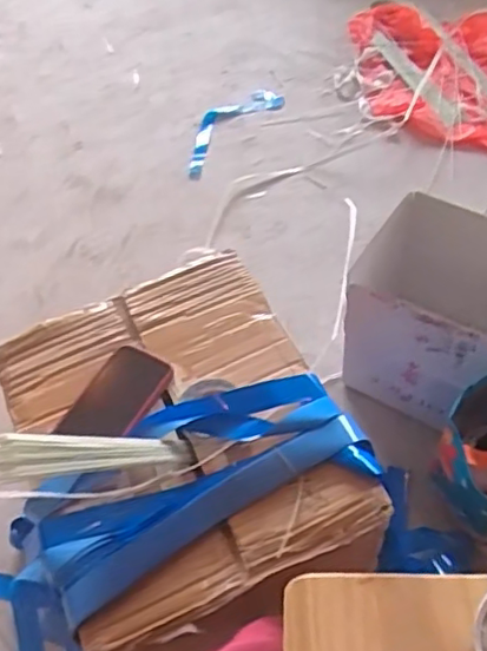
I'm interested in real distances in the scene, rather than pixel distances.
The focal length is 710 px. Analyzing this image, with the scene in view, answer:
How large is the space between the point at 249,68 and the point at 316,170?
431 mm

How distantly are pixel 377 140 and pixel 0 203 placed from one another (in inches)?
33.26

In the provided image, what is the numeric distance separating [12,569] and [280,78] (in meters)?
1.272

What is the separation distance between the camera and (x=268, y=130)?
5.421 feet

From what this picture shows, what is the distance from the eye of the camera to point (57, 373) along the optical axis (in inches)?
35.58

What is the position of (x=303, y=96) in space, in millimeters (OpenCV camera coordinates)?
(146, -553, 1711)

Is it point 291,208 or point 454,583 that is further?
point 291,208

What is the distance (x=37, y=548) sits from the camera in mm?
804

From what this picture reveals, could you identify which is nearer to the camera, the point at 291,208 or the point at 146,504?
the point at 146,504

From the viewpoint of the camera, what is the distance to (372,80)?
1701 millimetres

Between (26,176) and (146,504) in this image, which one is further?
(26,176)

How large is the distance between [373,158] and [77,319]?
2.848 ft

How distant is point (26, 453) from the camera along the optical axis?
1.907 feet

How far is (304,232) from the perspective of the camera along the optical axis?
1.443 m

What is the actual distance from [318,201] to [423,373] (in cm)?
58.1

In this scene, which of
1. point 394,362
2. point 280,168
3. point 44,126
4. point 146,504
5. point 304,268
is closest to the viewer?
point 146,504

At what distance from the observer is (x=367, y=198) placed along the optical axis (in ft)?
4.987

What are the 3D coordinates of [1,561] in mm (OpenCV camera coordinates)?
(-368, 362, 1103)

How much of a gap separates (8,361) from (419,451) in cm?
63.6

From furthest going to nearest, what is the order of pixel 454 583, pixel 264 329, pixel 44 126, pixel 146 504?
1. pixel 44 126
2. pixel 264 329
3. pixel 146 504
4. pixel 454 583

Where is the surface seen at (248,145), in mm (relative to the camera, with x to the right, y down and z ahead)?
(12, -407, 1612)

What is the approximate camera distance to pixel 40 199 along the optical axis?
1.591 meters

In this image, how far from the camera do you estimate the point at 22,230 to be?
59.80 inches
